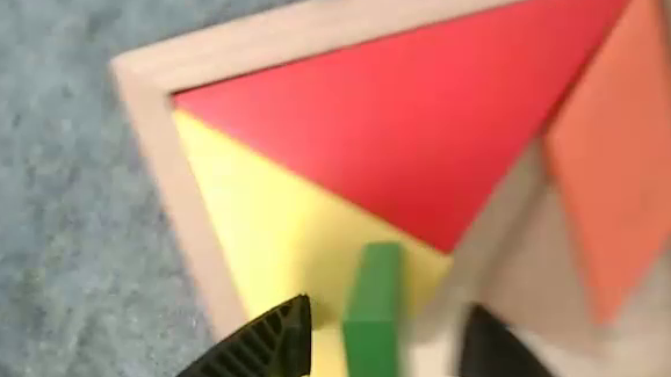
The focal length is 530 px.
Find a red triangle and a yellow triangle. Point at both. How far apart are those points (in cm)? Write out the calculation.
Red triangle: pixel (408, 123), depth ≈ 11.8 cm
Yellow triangle: pixel (291, 239), depth ≈ 13.0 cm
Difference in the image plane ≈ 3.8 cm
Depth difference = 13.0 - 11.8 = 1.2 cm
Distance = sqrt(difference in the image plane^2 + depth difference^2) = sqrt(3.8^2 + 1.2^2) = 4.0 cm
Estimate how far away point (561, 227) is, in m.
0.128
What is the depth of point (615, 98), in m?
0.113
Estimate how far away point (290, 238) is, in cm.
13.0
